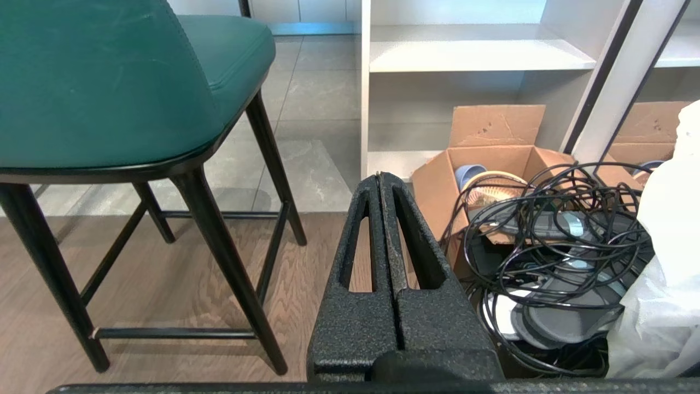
**Question:** Camera-to-point (x=626, y=41) range?
**Answer:** around 798mm

**Question:** Tell me the distance from the camera to point (x=471, y=82).
**Answer:** around 1240mm

**Question:** By what amount is point (x=292, y=189) deeper than point (x=45, y=369)?
**Answer:** around 448mm

**Question:** Point (x=551, y=29) or point (x=70, y=102): which one is nearer the camera?
**Answer:** point (x=70, y=102)

**Question:** In this picture, how far from the camera is point (x=12, y=150)?
**Answer:** around 364mm

**Question:** I need the actual distance from point (x=45, y=369) to point (x=12, y=150), not the on-screen one.
**Answer:** around 684mm

**Question:** In three-dimensional space, how far apart are point (x=70, y=102) and point (x=471, y=82)?
**Answer:** around 1192mm

